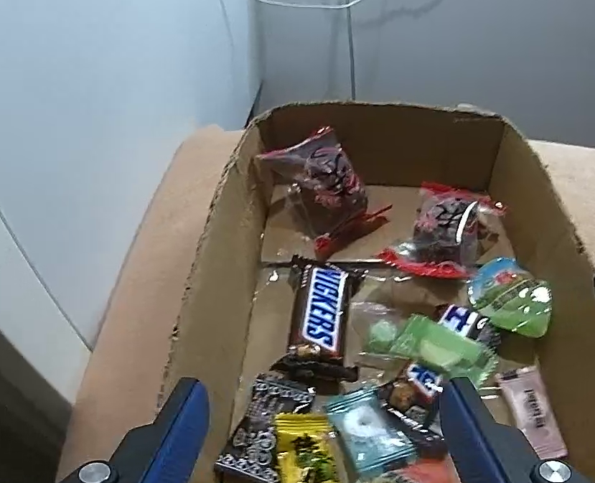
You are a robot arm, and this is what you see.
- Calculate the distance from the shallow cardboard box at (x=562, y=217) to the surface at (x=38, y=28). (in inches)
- Roughly 10.7in.
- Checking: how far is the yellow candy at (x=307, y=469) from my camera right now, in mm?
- The camera is 153mm from the yellow candy at (x=307, y=469).
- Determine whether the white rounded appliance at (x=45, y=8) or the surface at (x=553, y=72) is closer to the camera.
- The white rounded appliance at (x=45, y=8), by the look of it.
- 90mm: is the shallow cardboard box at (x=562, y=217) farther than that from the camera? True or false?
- true
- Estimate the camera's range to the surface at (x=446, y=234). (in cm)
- 21.7cm from the camera.
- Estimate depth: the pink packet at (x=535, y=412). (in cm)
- Close to 17.0cm.
